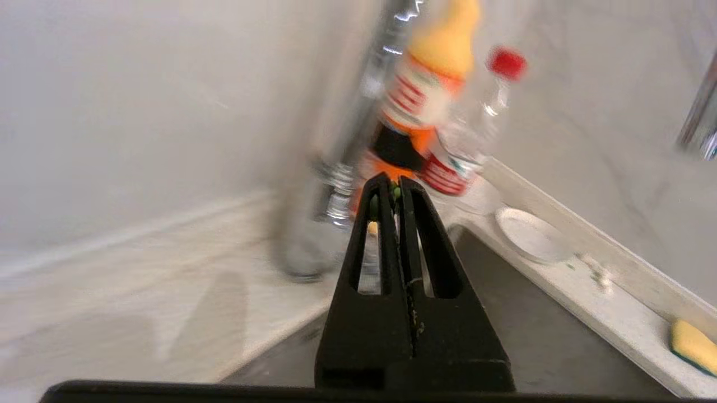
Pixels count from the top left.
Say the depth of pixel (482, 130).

37.5 cm

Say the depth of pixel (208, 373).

23.9 cm

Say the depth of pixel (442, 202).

42.1 cm

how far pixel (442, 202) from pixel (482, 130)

9.4 cm

